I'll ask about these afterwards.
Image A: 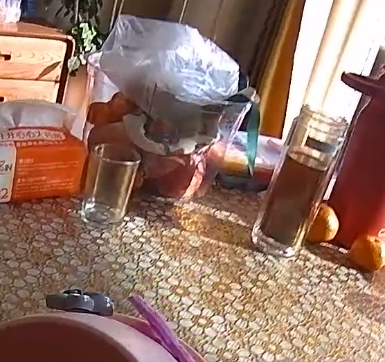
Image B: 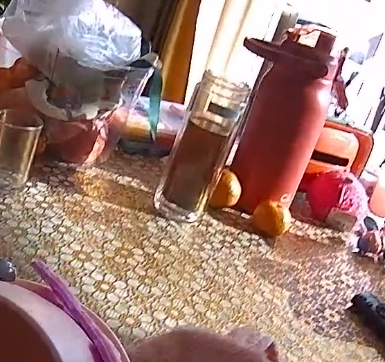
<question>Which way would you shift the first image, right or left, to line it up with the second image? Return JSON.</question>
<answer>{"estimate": "left"}</answer>
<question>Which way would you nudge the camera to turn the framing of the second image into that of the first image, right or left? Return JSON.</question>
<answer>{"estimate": "left"}</answer>
